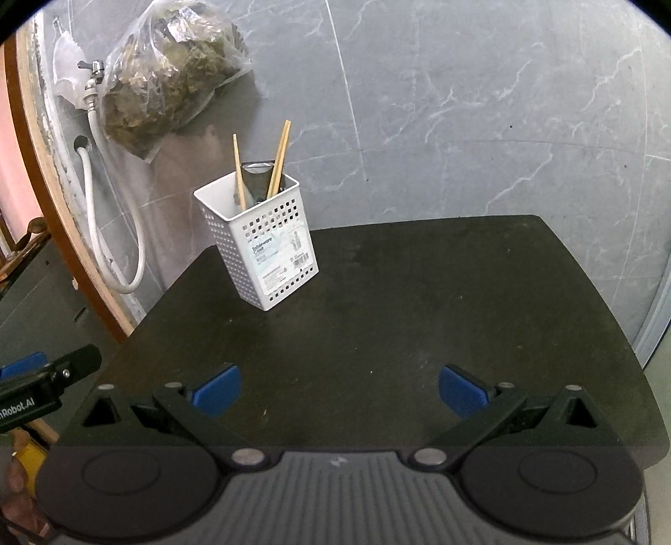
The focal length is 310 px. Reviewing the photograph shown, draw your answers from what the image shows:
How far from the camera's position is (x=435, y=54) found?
1.199ft

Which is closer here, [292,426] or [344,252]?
[292,426]

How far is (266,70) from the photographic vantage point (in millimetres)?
425

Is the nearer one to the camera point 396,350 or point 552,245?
point 396,350

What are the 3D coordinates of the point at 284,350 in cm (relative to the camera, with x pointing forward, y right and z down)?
(35.0, -6.3, 7.0)

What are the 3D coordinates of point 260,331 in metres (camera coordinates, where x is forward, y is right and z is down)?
(0.384, -0.100, 0.054)

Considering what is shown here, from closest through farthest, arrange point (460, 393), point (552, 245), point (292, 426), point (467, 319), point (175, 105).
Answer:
point (460, 393) → point (292, 426) → point (467, 319) → point (175, 105) → point (552, 245)

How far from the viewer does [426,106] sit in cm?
42.4

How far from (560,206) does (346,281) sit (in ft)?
1.408

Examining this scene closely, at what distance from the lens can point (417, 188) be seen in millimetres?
514

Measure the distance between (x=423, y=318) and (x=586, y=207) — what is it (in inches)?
17.20

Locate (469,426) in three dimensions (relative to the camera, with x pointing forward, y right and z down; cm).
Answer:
(6.7, 3.2, 3.4)

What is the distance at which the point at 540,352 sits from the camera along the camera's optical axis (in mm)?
266

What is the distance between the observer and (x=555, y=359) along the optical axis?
0.253m

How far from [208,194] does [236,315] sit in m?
0.171

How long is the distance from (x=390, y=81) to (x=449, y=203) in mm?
236

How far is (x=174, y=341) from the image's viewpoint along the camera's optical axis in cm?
40.2

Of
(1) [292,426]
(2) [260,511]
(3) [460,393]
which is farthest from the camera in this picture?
(1) [292,426]

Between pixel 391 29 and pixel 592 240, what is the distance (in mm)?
548

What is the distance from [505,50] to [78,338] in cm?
138.3

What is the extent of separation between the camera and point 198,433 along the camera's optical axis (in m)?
0.062

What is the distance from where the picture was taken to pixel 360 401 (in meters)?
0.277

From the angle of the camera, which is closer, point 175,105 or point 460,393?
point 460,393
